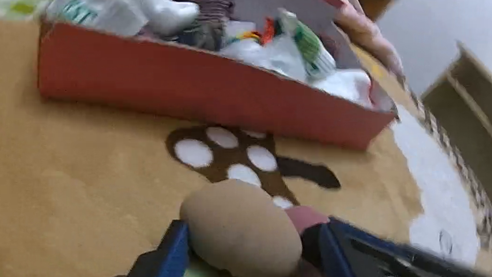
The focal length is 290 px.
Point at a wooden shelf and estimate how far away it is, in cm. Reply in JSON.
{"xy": [476, 107], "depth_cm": 101.5}
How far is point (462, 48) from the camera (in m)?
1.012
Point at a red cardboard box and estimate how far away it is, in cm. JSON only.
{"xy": [195, 82], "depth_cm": 14.7}
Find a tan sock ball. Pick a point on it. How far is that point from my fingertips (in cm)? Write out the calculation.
Where the fingertips would meet: pixel (253, 229), depth ≈ 13.1 cm
Tan sock ball: pixel (240, 237), depth ≈ 11.1 cm
Forward = object depth - fingertip depth = 11.1 - 13.1 = -2.0 cm
Right of the fingertips ≈ -0.5 cm
Down from the fingertips ≈ -0.2 cm
Total distance = √(forward² + right² + down²) = √((-2.0)² + (-0.5)² + (-0.2)²) = 2.1 cm
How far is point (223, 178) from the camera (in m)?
0.158
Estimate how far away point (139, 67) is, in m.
0.129
